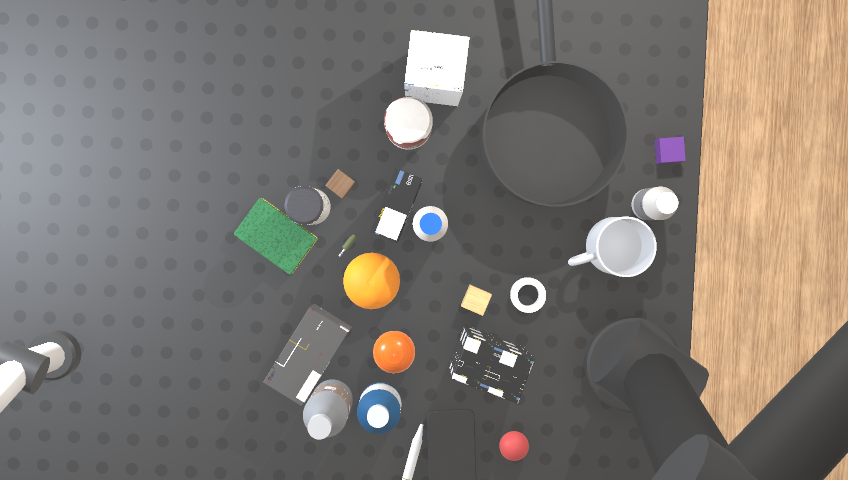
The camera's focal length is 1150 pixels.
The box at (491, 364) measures 0.11 meters across.
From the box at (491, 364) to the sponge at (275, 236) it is 0.37 meters.
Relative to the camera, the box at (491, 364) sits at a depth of 1.54 meters.
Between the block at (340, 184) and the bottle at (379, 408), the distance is 0.33 meters.
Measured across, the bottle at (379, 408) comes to 0.06 meters.
